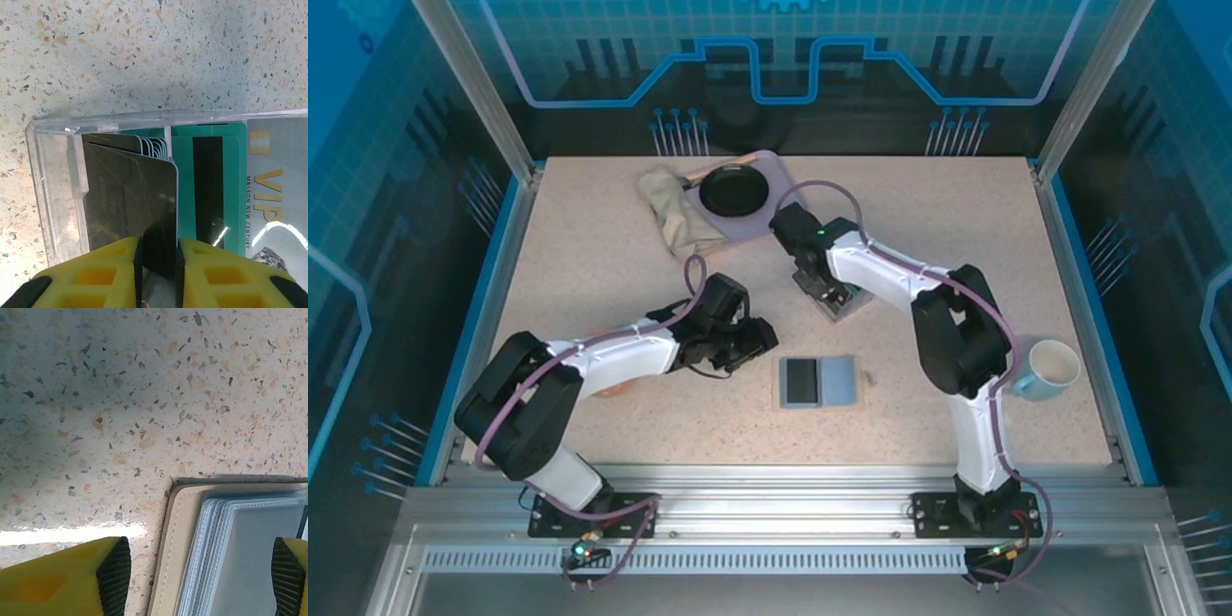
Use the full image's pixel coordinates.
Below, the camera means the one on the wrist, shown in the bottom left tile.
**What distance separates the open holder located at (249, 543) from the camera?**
6.1 in

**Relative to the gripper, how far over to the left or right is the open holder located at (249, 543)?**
0.9 in to the right

